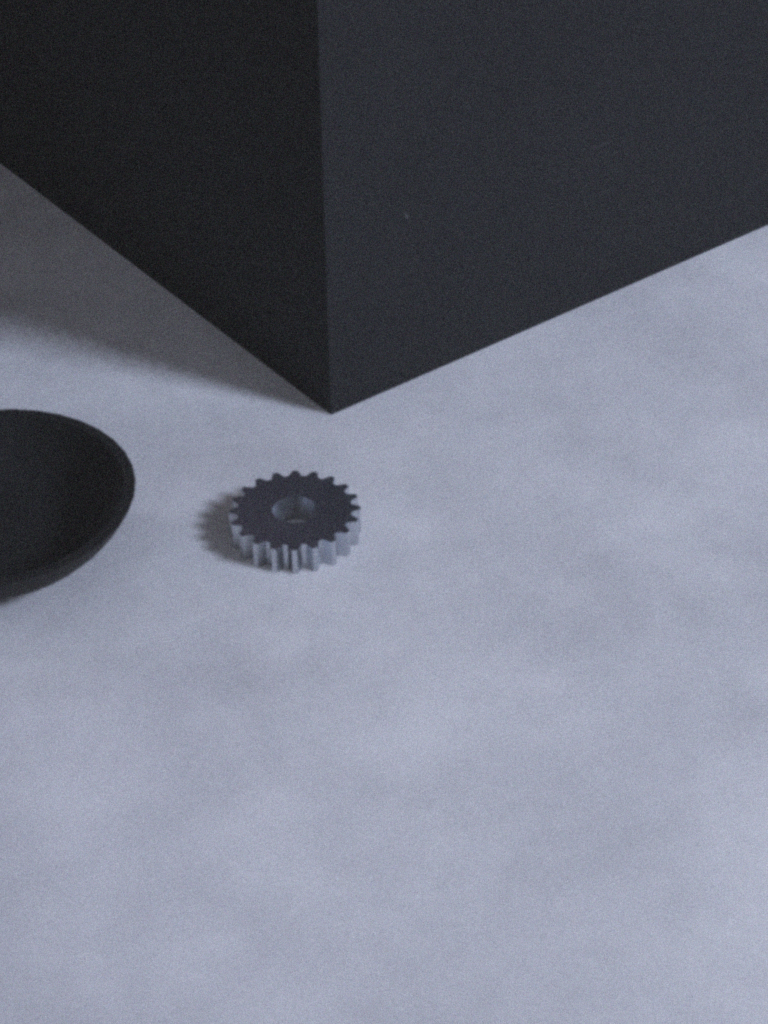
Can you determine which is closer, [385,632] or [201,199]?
[385,632]

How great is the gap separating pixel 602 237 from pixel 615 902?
254 mm

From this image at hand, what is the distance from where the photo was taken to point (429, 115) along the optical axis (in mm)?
544

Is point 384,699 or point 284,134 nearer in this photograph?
point 384,699

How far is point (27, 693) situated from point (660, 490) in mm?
184

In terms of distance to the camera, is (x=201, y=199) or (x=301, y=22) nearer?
(x=301, y=22)

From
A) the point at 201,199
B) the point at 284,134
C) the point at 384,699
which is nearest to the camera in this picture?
the point at 384,699

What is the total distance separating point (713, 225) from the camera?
64.7cm

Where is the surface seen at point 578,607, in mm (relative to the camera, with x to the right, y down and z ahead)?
(50, 25, 508)

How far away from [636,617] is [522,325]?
0.139 m

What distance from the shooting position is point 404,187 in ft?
1.810

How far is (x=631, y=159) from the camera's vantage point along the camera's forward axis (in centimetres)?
60.6

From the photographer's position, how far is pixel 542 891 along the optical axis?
0.431 m

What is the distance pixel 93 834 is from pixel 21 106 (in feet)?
1.037

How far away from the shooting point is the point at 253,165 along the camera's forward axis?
0.559 m

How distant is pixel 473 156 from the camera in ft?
1.846

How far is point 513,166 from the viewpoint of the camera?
57.5 cm

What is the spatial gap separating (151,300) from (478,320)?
10.9cm

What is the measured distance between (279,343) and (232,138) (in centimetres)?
6.3

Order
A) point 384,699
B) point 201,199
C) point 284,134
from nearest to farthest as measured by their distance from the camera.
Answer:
point 384,699 → point 284,134 → point 201,199

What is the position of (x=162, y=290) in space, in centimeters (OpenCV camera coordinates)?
(-7.2, -7.2, 63.6)

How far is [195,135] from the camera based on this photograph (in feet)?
1.904

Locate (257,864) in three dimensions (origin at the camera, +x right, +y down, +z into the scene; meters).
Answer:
(-0.028, 0.079, 0.439)
